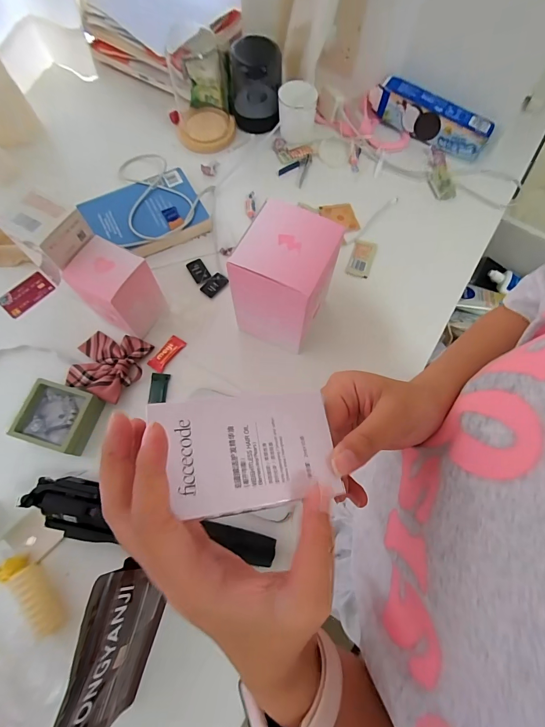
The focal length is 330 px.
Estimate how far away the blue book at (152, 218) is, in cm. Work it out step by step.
Edges: (95, 234), (197, 194)
Actual span ≈ 20.4 cm
Apparent span = √((197 − 95)² + (234 − 194)²) = 110 px
Distance from the camera = focal length × actual span / apparent span = 330 × 20.4 / 110 = 61.2 cm
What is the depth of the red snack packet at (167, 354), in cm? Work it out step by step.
Edges: (181, 338), (152, 370)
Actual span ≈ 7.1 cm
Apparent span = √((181 − 152)² + (370 − 338)²) = 43 px
Distance from the camera = focal length × actual span / apparent span = 330 × 7.1 / 43 = 54.5 cm
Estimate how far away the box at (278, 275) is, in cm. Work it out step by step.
Edges: (306, 209), (251, 335)
Actual span ≈ 20.5 cm
Apparent span = √((306 − 251)² + (335 − 209)²) = 137 px
Distance from the camera = focal length × actual span / apparent span = 330 × 20.5 / 137 = 49.4 cm
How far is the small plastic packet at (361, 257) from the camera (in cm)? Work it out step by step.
Edges: (367, 241), (355, 277)
Actual span ≈ 7.0 cm
Apparent span = √((367 − 355)² + (277 − 241)²) = 38 px
Distance from the camera = focal length × actual span / apparent span = 330 × 7.0 / 38 = 60.8 cm
